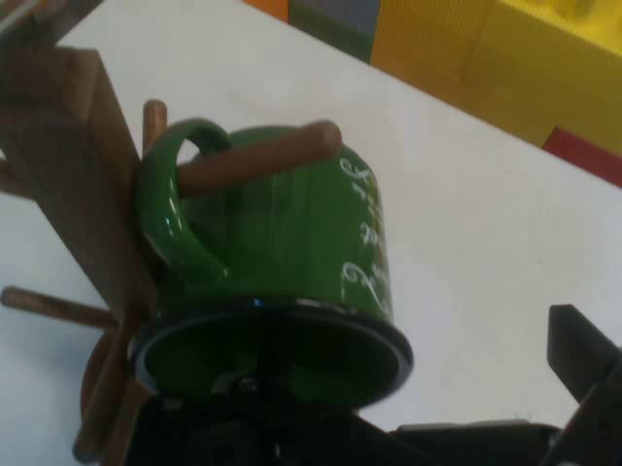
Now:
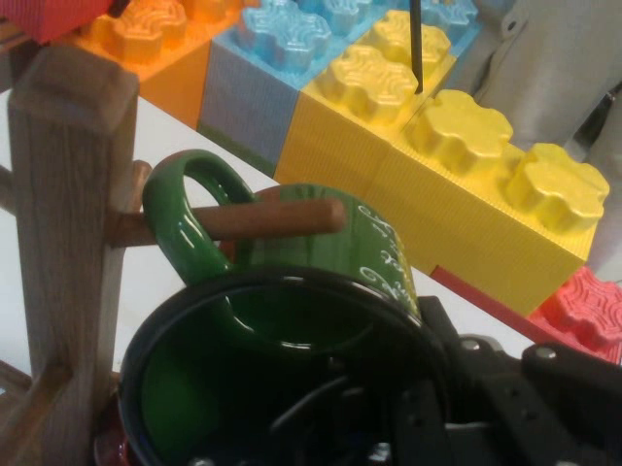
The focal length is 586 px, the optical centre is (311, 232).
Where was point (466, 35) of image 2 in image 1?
out of view
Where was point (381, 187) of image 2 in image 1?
[487, 48]
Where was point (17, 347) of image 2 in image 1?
hidden
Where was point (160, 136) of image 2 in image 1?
[244, 33]
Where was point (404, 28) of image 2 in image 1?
out of view
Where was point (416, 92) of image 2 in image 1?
out of view
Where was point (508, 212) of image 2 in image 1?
out of view
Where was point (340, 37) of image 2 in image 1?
out of view
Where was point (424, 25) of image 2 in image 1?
out of view
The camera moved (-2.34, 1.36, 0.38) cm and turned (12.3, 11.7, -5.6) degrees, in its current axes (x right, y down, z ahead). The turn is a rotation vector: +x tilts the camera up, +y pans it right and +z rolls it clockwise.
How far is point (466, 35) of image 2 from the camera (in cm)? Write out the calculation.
Match in image 1: out of view, so can't triangulate
Estimated depth: about 125.0 cm
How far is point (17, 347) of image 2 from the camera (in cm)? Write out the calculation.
Match in image 1: hidden, so can't triangulate
Estimated depth: about 40.8 cm
